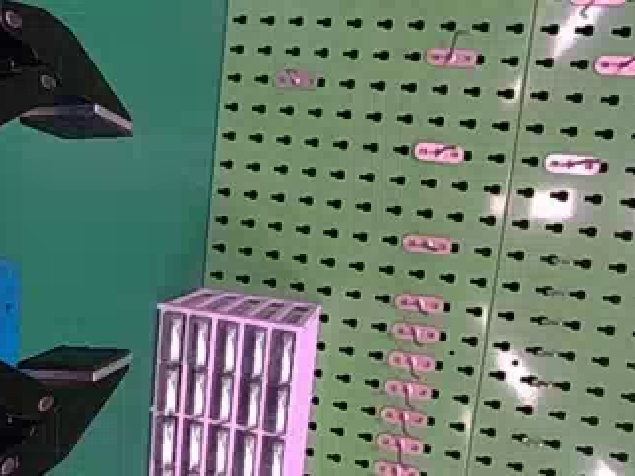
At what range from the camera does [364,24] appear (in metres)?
0.70

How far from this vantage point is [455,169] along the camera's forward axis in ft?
2.26

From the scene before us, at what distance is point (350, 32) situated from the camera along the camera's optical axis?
2.315ft

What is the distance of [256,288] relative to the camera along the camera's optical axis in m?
0.76

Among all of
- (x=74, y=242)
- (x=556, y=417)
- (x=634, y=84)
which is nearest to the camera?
(x=74, y=242)

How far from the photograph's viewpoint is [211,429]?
0.63 meters

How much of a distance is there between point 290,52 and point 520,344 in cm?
62.2

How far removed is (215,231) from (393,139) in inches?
13.77

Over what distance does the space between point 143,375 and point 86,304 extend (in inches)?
7.33

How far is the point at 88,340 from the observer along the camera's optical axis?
1.599 feet

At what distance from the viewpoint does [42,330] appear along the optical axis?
42.1 cm

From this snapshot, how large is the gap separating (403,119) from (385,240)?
205mm

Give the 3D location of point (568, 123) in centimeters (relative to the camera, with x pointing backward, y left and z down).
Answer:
(-65.4, -38.4, -17.4)

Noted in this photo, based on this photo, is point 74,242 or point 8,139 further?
point 74,242

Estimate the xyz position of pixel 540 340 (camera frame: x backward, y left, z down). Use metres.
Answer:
(-0.684, -0.357, 0.164)

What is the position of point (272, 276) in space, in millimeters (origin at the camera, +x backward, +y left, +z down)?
(-756, 79, 68)

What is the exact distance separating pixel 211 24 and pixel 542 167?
1.884 ft

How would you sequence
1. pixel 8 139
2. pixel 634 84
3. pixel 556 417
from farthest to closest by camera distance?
pixel 556 417 > pixel 634 84 > pixel 8 139

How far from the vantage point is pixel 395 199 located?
0.71 meters

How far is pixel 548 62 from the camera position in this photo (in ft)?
2.20

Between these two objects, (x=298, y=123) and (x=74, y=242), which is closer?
(x=74, y=242)

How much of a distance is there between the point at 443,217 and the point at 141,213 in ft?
1.50
